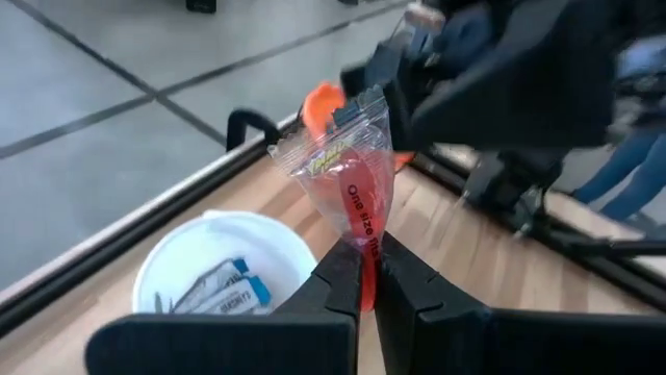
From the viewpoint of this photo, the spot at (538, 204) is 0.573 meters away.
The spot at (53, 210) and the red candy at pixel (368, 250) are 1.665 meters apart.
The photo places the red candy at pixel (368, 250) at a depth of 0.090 meters.
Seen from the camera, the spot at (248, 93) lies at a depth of 2.236 meters.
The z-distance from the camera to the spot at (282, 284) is 0.343 meters.
